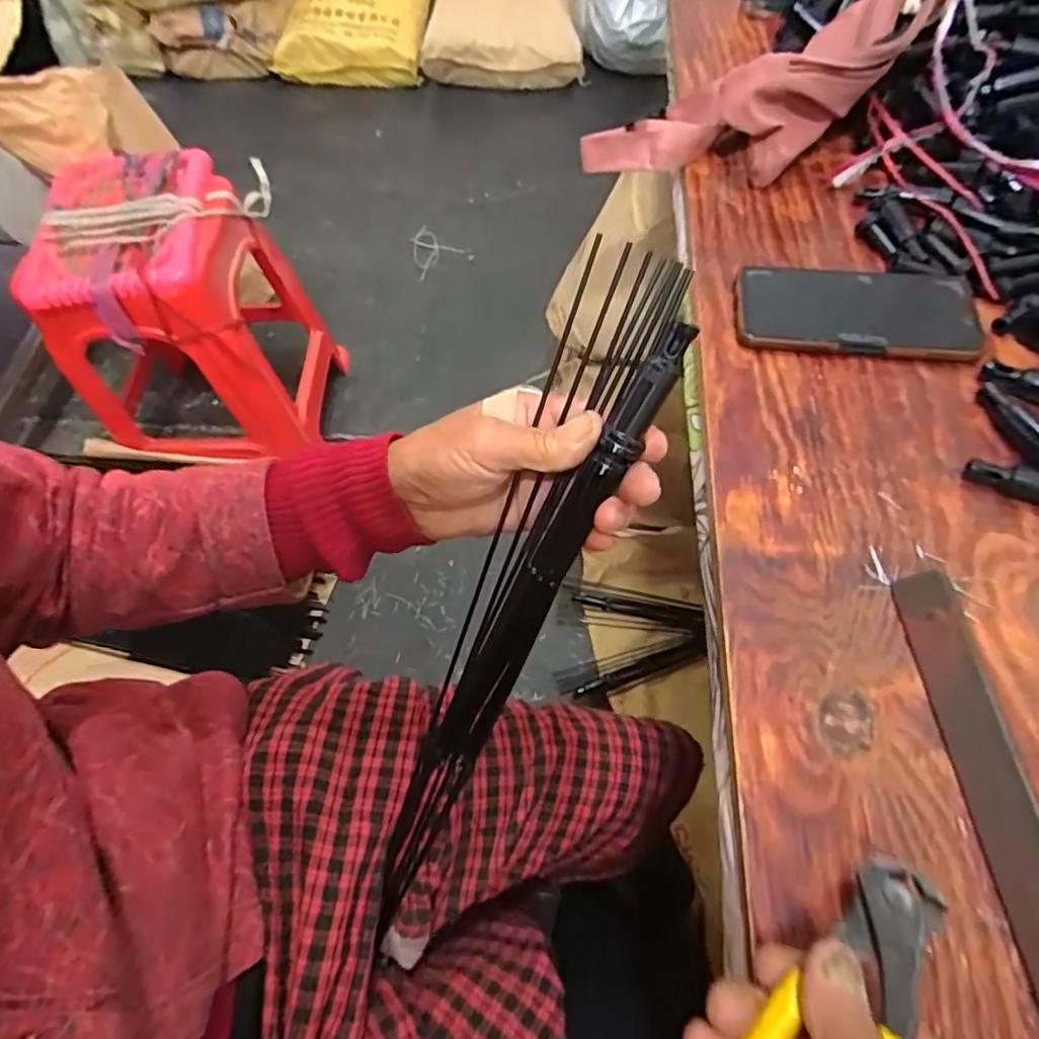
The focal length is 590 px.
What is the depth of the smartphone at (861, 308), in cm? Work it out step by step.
Opposite edges: (735, 306), (980, 320)
Real size across the view ≈ 17.7 cm
Size in the image = √((980 − 735)² + (320 − 306)²) = 245 px
Distance from the camera = focal length × real size / size in the image = 590 × 17.7 / 245 = 42.6 cm
